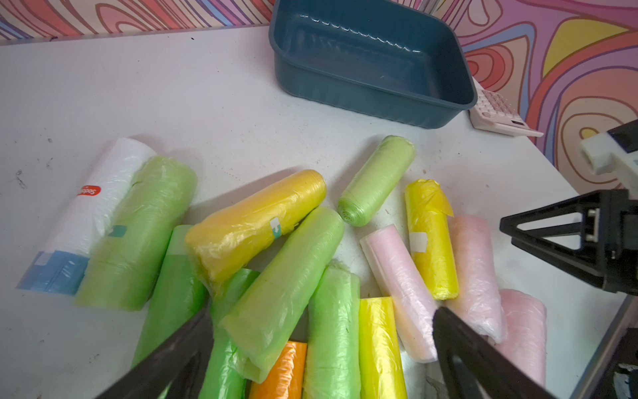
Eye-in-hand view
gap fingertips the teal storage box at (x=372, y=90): 32.6 cm
